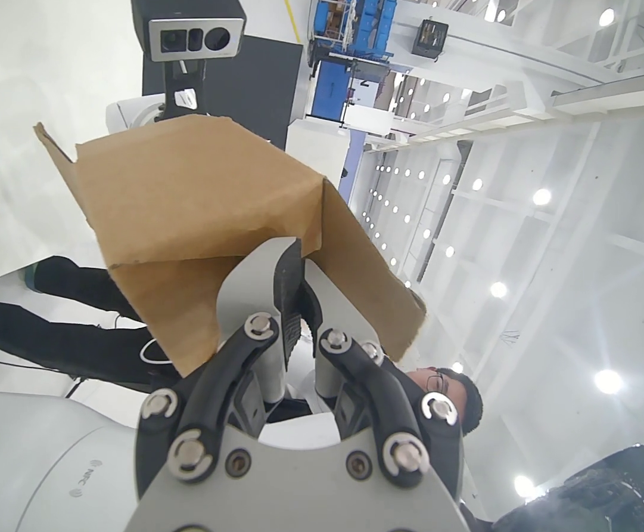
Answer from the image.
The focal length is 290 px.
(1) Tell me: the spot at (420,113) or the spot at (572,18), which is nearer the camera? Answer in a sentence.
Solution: The nearer one is the spot at (572,18).
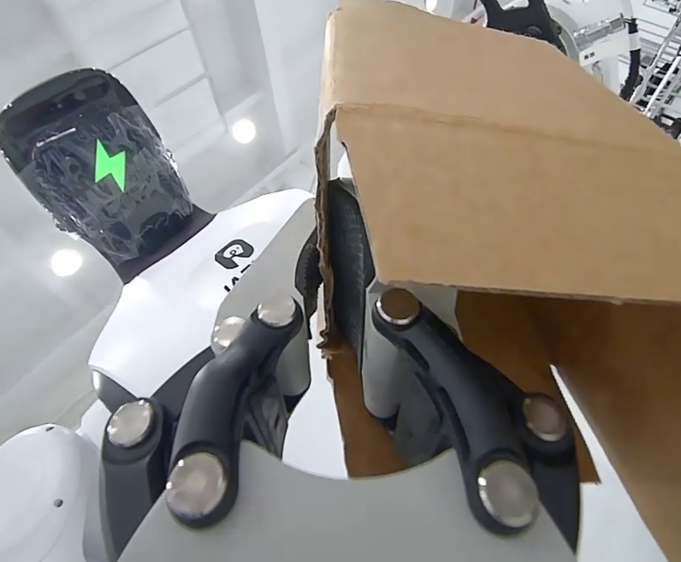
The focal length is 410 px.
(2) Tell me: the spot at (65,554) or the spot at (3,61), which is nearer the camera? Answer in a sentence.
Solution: The nearer one is the spot at (65,554).
